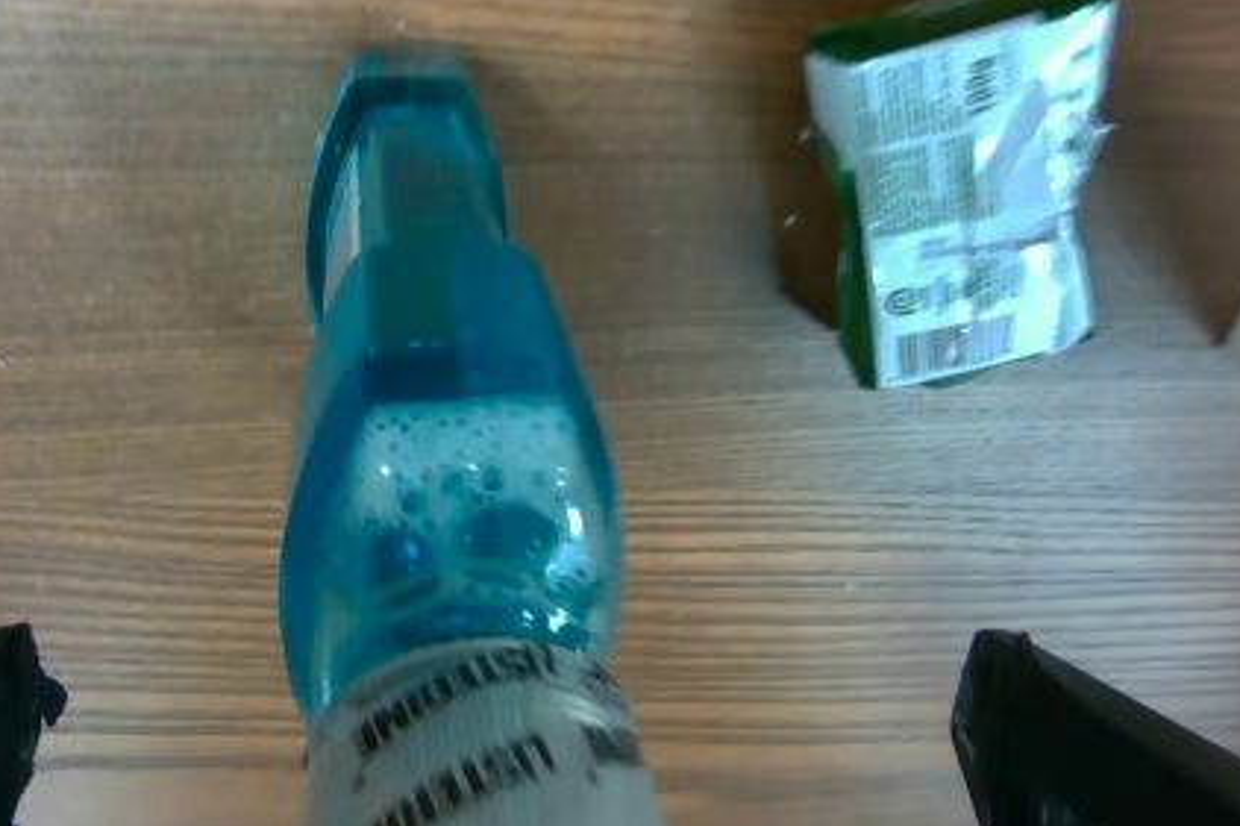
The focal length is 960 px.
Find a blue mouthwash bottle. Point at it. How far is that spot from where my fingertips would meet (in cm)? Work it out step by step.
Where the fingertips would meet: pixel (494, 675), depth: about 9.5 cm
Blue mouthwash bottle: pixel (453, 527), depth: about 9.0 cm
Ahead = object depth - fingertip depth = 9.0 - 9.5 = -0.5 cm
Right of the fingertips: about -0.4 cm
Down from the fingertips: about -1.6 cm
Distance = sqrt(ahead^2 + right^2 + down^2) = sqrt((-0.5)^2 + (-0.4)^2 + (-1.6)^2) = 1.7 cm
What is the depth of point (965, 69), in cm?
18.4
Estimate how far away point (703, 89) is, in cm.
21.3
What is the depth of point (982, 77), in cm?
18.5
